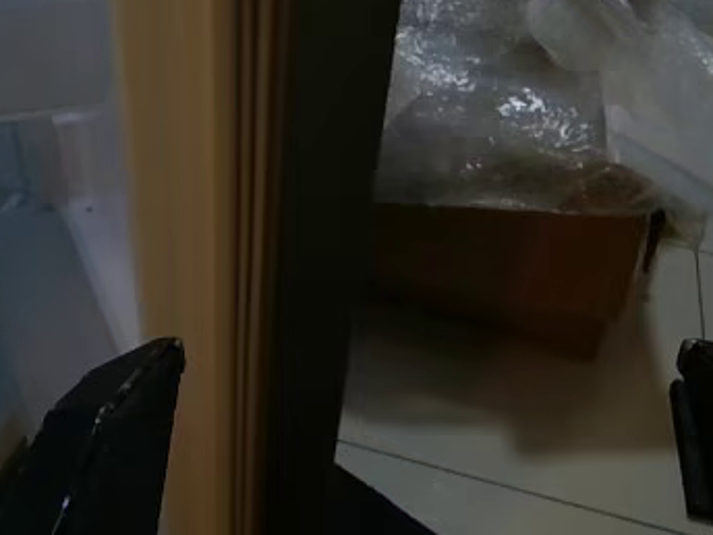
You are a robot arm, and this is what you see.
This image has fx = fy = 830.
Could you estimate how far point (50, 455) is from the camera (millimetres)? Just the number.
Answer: 81
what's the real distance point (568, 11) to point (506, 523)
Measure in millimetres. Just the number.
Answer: 620
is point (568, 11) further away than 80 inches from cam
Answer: no
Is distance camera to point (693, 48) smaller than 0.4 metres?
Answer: no
